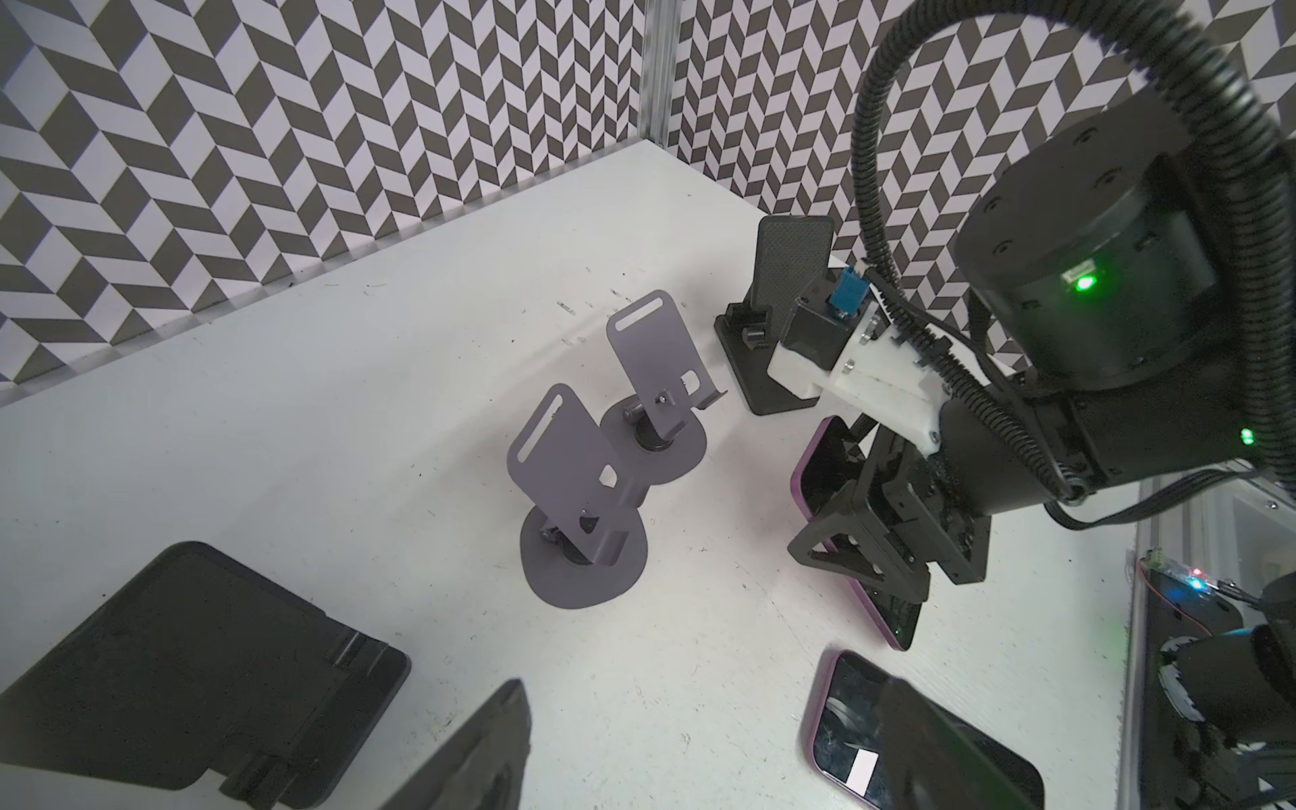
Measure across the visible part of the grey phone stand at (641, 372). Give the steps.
Actual span ≈ 13.0 cm
Edge pixels: (611, 318), (694, 467)
Span in the image = √((694 − 611)² + (467 − 318)²) = 171 px
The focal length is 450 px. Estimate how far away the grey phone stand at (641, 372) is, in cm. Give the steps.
Depth = focal length × actual span ÷ span in the image = 450 × 13.0 ÷ 171 = 34.2 cm
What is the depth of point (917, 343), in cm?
20.0
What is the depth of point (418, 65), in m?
0.401
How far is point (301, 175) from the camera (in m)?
0.376
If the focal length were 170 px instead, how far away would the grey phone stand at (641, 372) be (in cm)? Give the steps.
Depth = focal length × actual span ÷ span in the image = 170 × 13.0 ÷ 171 = 12.9 cm
